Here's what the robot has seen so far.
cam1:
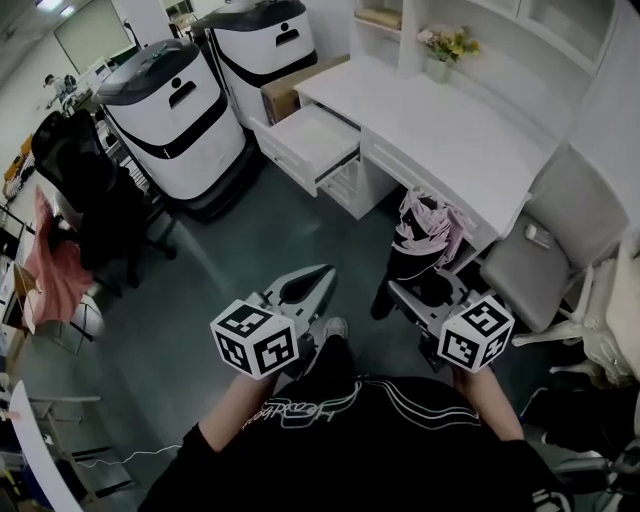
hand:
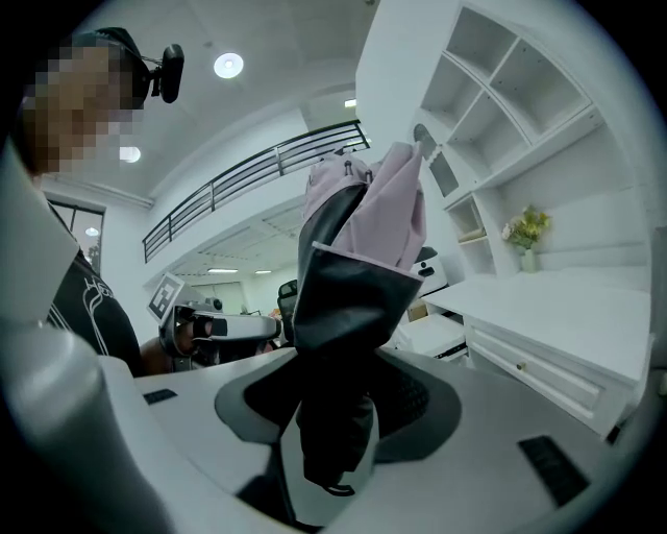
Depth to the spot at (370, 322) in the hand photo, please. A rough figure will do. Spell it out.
eight centimetres
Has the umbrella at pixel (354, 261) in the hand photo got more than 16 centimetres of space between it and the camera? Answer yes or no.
no
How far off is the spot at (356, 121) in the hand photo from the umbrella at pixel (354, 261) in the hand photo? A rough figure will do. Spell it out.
three hundred seventy-two centimetres
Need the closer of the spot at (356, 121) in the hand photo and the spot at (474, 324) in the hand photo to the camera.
the spot at (474, 324) in the hand photo
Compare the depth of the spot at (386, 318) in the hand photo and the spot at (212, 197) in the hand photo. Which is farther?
the spot at (212, 197) in the hand photo
